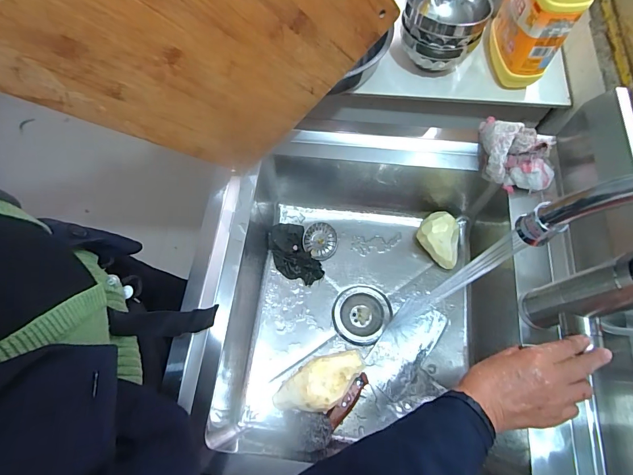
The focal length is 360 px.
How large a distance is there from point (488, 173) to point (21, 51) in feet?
1.945

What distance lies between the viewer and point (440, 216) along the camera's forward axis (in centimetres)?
68.6

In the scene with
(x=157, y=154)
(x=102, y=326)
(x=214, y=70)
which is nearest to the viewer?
(x=102, y=326)

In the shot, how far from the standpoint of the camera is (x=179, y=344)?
20.53 inches

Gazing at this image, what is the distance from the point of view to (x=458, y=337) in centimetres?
65.7

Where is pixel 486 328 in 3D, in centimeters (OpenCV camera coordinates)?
(32.2, 17.1, 66.9)

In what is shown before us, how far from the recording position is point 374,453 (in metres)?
0.310

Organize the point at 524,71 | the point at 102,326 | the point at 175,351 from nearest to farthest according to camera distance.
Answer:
the point at 102,326, the point at 175,351, the point at 524,71

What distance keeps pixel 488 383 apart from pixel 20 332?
390 mm

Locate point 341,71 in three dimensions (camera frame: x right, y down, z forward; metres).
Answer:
(0.035, -0.230, 0.496)

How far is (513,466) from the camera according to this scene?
44.9cm

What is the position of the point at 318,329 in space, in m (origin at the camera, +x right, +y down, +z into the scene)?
(0.004, 0.176, 0.679)

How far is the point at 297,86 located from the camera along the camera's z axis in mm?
488

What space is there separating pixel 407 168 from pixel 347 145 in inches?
4.37

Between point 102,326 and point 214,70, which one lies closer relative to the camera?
point 102,326

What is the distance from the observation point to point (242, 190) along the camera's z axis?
0.594 meters

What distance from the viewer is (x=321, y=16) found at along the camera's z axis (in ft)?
1.373

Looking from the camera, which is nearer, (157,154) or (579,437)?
(579,437)

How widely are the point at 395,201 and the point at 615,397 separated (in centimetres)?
44.6

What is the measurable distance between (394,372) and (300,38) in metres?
0.546

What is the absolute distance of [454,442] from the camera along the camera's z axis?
1.030ft

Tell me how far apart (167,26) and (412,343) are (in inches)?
23.68

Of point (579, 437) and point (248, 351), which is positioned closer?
point (579, 437)
